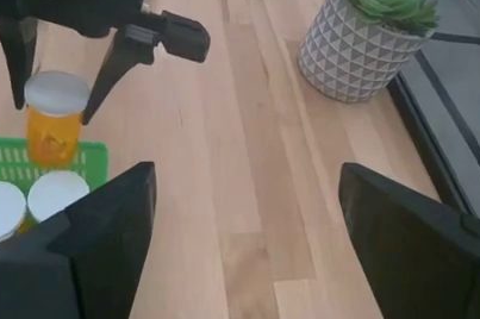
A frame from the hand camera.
> Left or right: where is the cap near (56, 89) relative to the jaws?
Left.
> how far forward along the gripper's pointing direction is the cap near (56, 89) relative to the finger tips
I need it in mm.
Approximately 174 millimetres.
